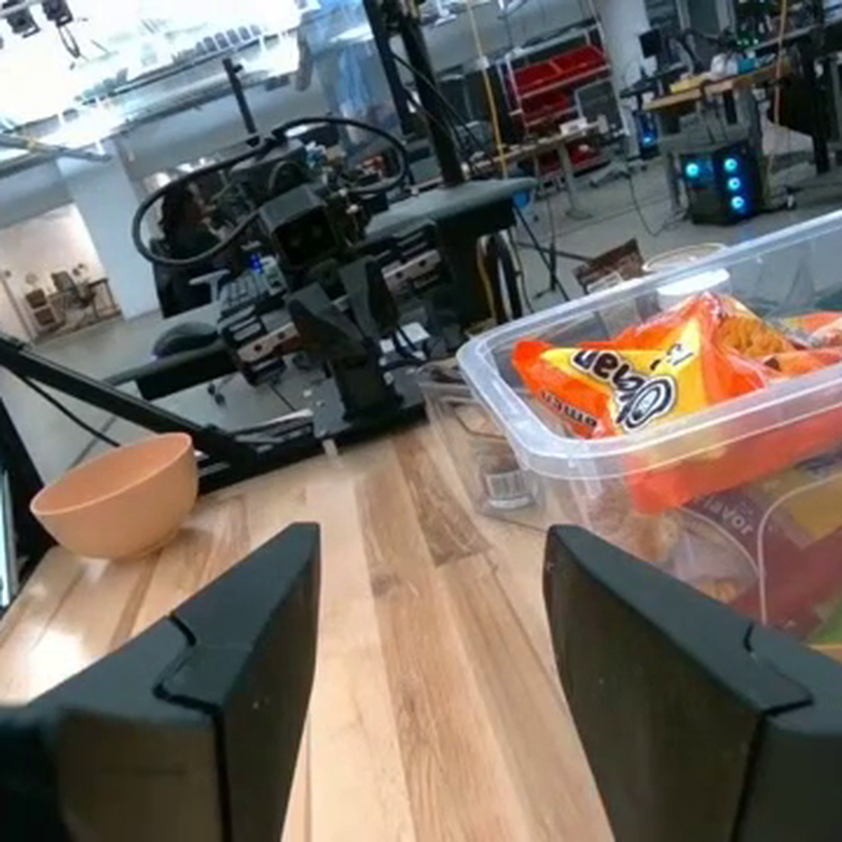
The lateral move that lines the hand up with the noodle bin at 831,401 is 13.2 centimeters right.
